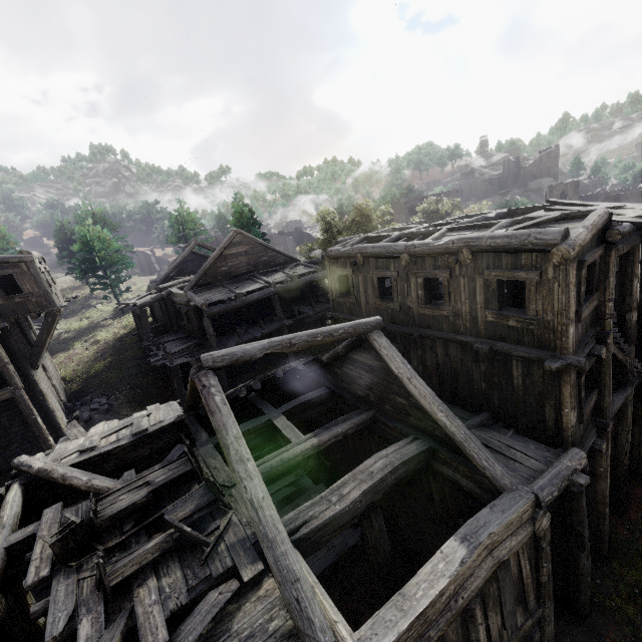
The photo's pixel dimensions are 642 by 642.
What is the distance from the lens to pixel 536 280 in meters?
7.61

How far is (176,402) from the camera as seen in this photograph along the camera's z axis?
13.5m

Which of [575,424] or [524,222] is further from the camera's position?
[524,222]

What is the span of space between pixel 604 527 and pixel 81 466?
16.5 meters

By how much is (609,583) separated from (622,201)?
208 ft

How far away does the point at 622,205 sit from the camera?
10070mm

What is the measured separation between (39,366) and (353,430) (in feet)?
60.0

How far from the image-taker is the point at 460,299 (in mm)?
9500

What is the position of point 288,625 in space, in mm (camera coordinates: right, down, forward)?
(-499, 4657, 4910)

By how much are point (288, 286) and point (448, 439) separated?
50.5 ft

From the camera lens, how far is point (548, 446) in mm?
8094

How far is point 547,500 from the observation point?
6.36 meters

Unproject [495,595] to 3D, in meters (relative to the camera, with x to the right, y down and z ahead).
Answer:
(3.24, 5.10, 5.97)

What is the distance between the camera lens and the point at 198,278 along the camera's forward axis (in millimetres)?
19938

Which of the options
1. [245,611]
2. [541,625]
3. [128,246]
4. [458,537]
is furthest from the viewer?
[128,246]

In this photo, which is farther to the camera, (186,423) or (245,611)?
(186,423)

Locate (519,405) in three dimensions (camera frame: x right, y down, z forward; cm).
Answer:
(554, 237, 898)

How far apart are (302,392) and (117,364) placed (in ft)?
56.0

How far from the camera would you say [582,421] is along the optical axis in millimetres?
8445

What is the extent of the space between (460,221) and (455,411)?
789cm

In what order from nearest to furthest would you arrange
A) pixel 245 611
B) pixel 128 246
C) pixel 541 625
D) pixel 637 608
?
pixel 245 611 < pixel 541 625 < pixel 637 608 < pixel 128 246

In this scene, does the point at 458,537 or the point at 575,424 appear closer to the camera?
the point at 458,537

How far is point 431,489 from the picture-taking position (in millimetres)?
8875
